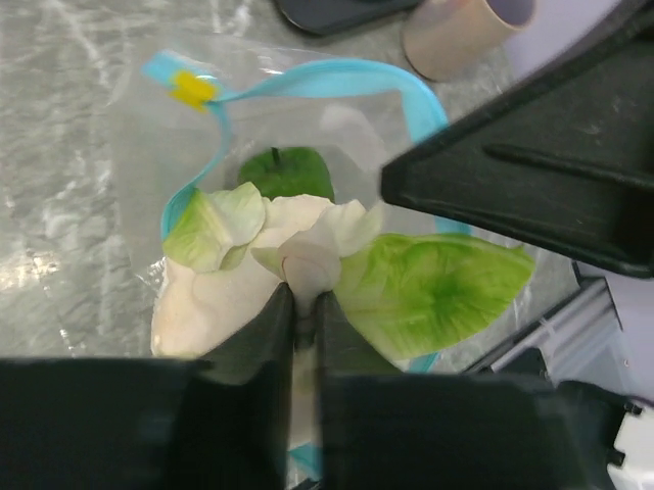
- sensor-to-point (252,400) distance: 65 millimetres
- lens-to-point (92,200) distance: 312 millimetres
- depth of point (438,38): 425 millimetres
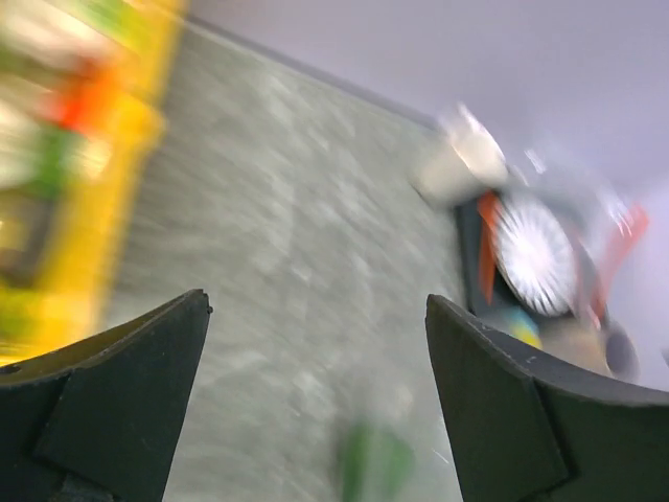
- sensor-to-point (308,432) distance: 466 millimetres
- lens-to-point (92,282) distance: 198 millimetres
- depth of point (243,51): 563 millimetres
